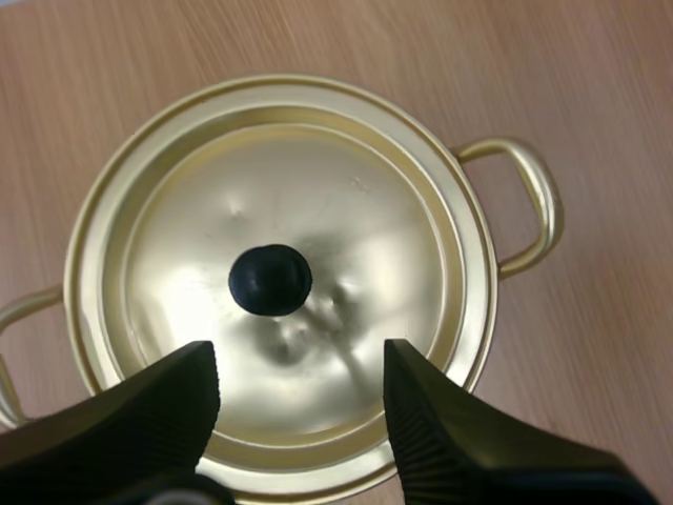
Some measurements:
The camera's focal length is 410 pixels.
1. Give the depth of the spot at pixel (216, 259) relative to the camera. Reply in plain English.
The photo places the spot at pixel (216, 259) at a depth of 6.6 inches.
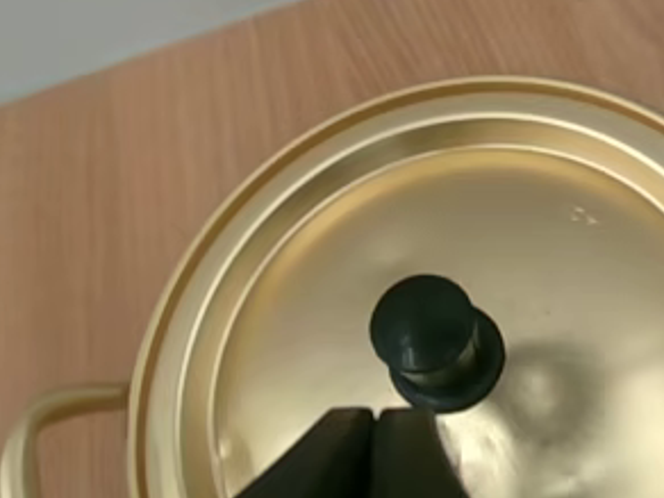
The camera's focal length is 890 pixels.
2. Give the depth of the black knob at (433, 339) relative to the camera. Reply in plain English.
The photo places the black knob at (433, 339) at a depth of 7.4 inches.
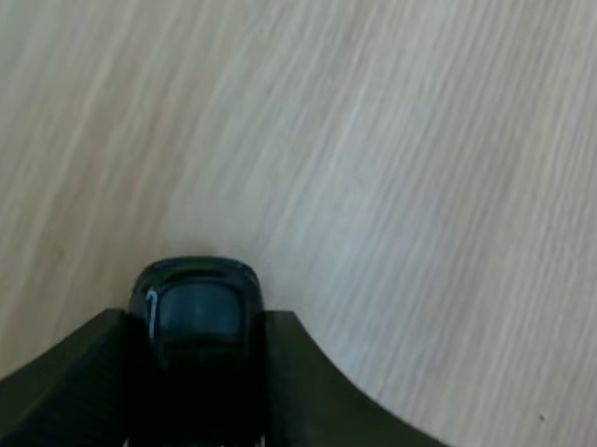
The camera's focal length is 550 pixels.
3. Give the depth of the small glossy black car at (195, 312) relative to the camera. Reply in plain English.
The photo places the small glossy black car at (195, 312) at a depth of 4.2 inches.
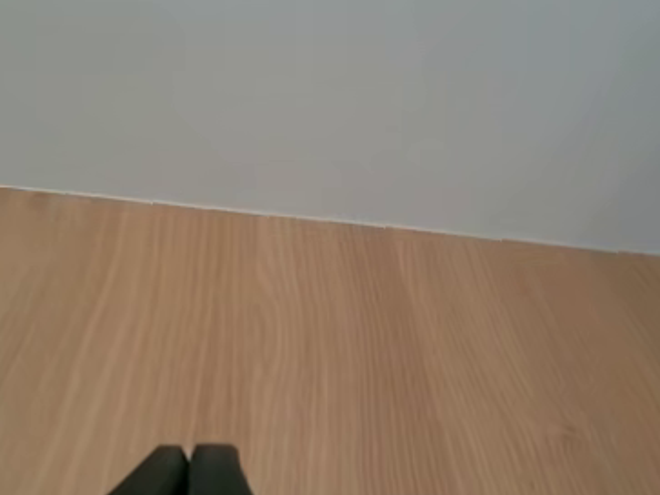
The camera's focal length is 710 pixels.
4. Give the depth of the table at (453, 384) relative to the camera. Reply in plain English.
The photo places the table at (453, 384) at a depth of 13.2 inches.
